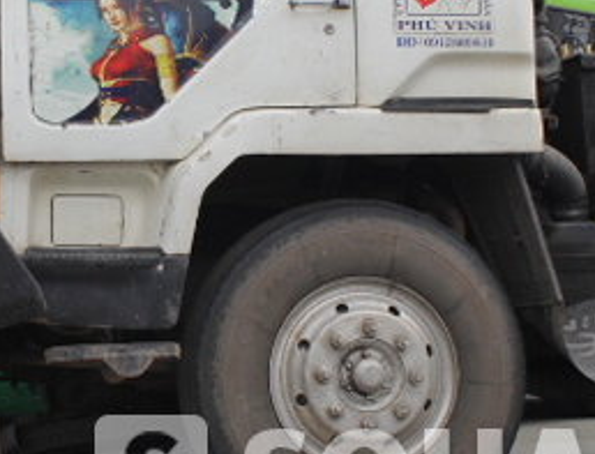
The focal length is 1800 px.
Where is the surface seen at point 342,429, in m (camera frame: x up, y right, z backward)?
(-0.70, 0.15, -6.21)

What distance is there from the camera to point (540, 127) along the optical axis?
650 centimetres

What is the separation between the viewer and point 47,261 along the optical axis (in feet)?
19.7

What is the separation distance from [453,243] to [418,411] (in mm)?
615

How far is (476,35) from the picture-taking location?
21.0 feet

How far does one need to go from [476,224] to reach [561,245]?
15.7 inches

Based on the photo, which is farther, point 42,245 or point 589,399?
point 589,399

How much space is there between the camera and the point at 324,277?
624 centimetres

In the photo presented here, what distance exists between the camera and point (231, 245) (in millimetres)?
6601

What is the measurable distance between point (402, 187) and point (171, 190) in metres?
1.08

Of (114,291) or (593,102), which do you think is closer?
(114,291)

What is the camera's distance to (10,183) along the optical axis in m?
5.99

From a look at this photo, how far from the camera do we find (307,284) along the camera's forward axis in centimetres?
623

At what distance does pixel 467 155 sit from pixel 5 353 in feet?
6.03

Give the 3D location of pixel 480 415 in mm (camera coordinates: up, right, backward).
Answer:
(-669, 649, -6388)

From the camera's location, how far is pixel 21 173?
19.7ft

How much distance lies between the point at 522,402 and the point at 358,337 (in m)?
0.69

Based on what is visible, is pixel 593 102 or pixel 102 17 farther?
pixel 593 102

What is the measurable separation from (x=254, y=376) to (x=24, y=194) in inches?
39.3

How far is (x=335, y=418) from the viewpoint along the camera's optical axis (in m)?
6.21

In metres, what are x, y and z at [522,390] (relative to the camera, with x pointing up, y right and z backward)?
(-0.58, 0.80, -6.45)
